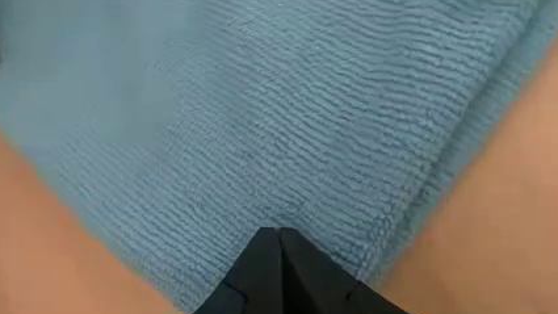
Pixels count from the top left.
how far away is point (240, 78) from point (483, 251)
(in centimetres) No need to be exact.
around 8 cm
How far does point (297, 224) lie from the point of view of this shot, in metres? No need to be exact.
around 0.11 m
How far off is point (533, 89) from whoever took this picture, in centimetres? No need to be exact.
around 11 cm
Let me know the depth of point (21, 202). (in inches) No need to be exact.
around 6 in
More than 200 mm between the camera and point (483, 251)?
no
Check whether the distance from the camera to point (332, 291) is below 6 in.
yes
